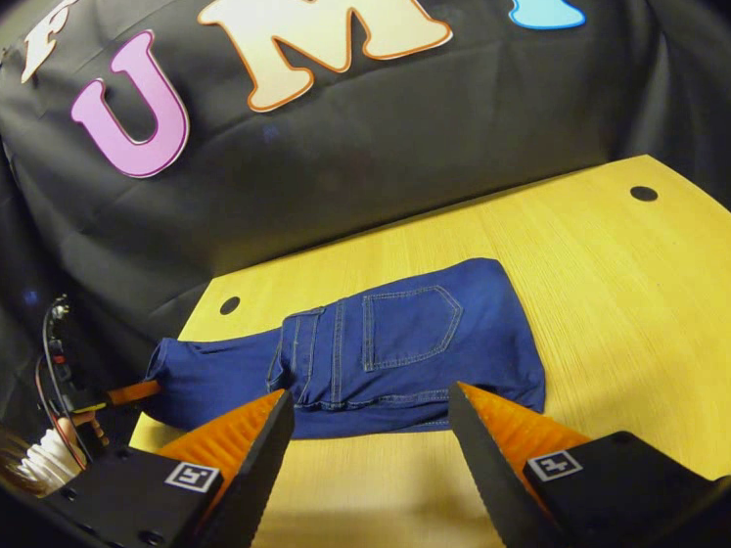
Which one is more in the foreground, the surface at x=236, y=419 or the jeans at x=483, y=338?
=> surface at x=236, y=419
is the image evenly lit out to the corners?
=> No, the corners are noticeably darker than the middle.
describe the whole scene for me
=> Dark blue denim lies folded on a light wood-look table, with a black sheet hung behind it carrying large colourful letters. Two black and orange gripper fingers with square printed markers reach in from the bottom. At the left edge, another device with cables and an orange tip is by the end of the denim.
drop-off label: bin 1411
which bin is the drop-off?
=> bin 1411
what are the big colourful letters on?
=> They're on the black sheet hanging behind the table.
